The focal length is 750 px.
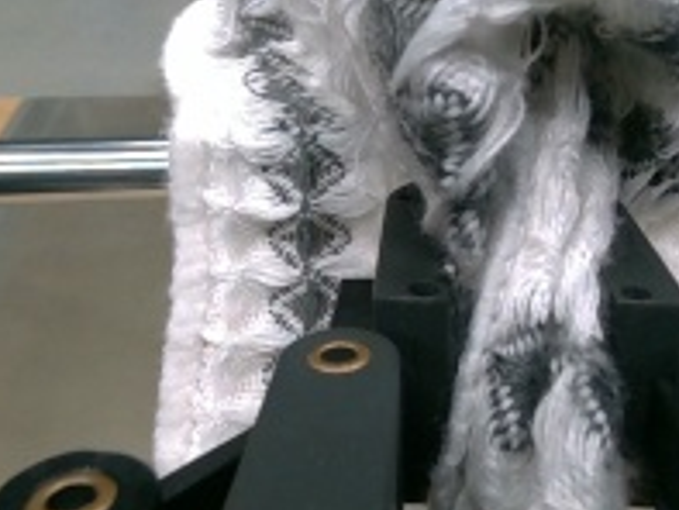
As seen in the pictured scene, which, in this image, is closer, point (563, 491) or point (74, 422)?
point (563, 491)

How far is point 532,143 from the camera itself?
0.286 ft

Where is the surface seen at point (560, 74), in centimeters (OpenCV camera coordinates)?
(2.7, -2.2, 8.7)

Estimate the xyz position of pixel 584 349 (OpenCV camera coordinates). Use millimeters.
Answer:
(26, 10, 78)

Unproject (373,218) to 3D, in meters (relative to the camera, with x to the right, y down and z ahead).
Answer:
(0.005, -0.005, 0.103)

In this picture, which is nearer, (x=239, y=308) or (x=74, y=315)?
(x=239, y=308)

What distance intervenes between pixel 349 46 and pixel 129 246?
332mm

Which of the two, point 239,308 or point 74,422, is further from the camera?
point 74,422

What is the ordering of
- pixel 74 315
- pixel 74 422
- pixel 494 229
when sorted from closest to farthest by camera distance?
pixel 494 229 < pixel 74 422 < pixel 74 315

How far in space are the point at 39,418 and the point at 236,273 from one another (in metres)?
0.251

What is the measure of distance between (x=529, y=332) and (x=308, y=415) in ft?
0.087

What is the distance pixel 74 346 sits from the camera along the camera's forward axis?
1.160 ft

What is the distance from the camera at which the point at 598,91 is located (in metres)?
0.089

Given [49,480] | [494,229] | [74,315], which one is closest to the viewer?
[49,480]

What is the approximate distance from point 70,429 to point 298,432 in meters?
0.277

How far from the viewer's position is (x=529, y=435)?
0.251ft

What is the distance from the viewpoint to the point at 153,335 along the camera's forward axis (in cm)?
35.7

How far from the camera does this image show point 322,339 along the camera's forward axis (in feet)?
0.252

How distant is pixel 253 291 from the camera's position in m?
0.102

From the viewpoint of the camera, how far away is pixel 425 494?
82 millimetres

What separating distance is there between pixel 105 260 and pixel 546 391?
353 mm

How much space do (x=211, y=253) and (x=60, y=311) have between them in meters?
0.292

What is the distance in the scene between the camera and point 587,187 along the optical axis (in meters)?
0.087
